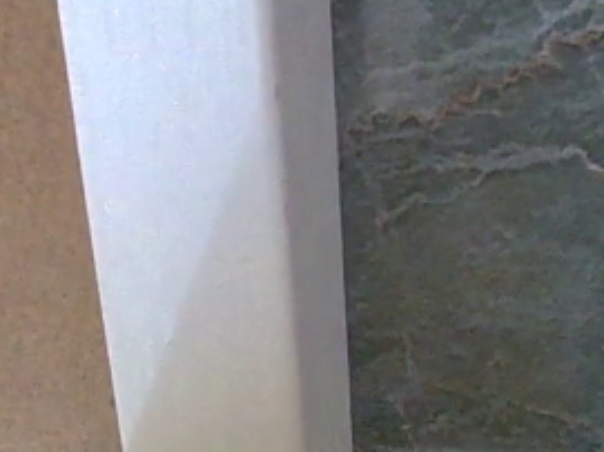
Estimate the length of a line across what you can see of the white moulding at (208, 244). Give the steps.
Actual size ~ 2.6 cm
Edge pixels: (95, 253), (340, 235)
Size in pixels = sqrt((340 - 95)**2 + (253 - 235)**2) = 246 px
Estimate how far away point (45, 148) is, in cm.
10.5
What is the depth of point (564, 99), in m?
0.088
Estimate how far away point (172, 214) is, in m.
0.082
